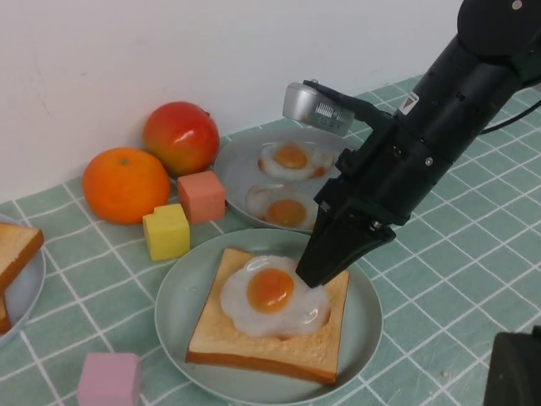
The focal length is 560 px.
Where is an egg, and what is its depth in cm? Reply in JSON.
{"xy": [273, 307], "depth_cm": 43.7}
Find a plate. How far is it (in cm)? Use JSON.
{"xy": [250, 388], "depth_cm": 41.4}
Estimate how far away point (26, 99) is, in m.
0.494
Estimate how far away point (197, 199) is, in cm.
53.3
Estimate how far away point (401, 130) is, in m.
0.377
